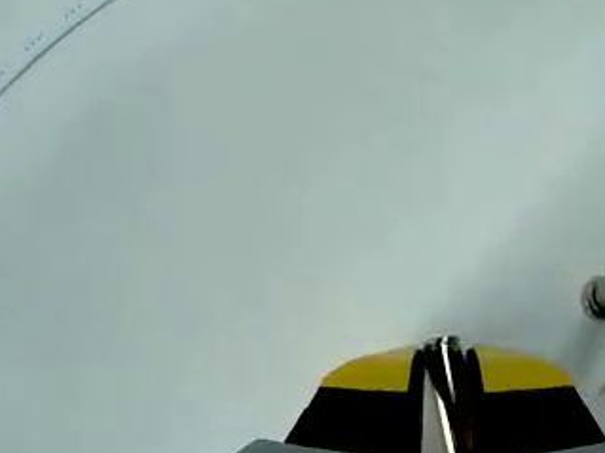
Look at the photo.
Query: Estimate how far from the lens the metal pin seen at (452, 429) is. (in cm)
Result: 11.0 centimetres
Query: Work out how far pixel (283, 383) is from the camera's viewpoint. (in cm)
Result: 12.9 centimetres
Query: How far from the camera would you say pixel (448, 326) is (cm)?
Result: 12.5 centimetres
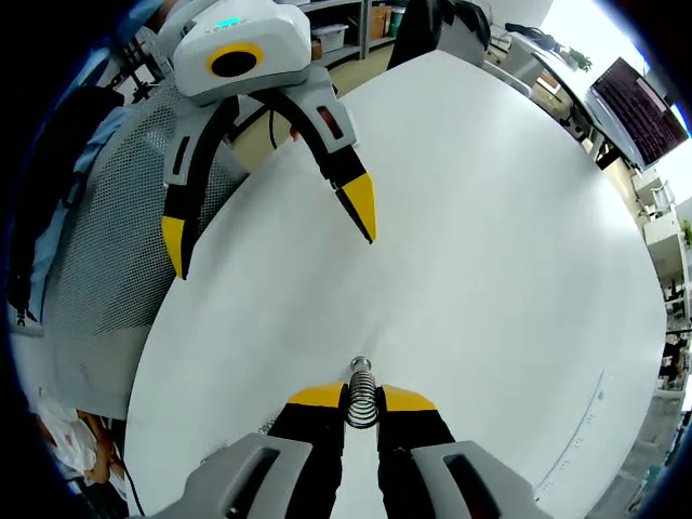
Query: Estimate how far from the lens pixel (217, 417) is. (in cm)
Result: 17.1 centimetres
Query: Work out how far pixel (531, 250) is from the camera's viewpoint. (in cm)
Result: 20.9 centimetres
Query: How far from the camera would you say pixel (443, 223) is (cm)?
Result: 21.3 centimetres
